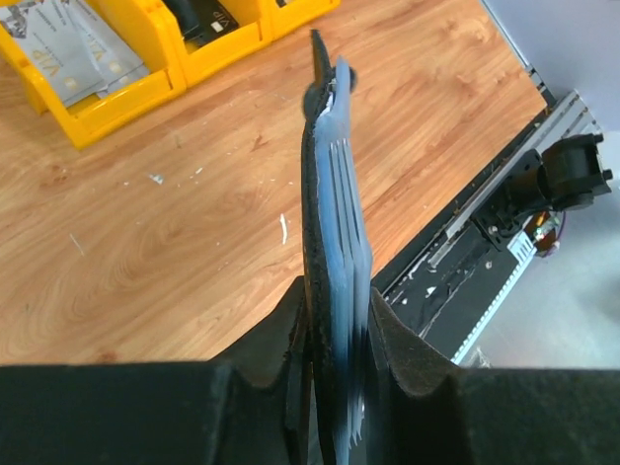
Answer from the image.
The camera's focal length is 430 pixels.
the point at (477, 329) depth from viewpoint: 54.4 centimetres.
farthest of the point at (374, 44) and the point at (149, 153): The point at (374, 44).
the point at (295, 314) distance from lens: 10.8 centimetres.
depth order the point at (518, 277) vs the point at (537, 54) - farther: The point at (537, 54).
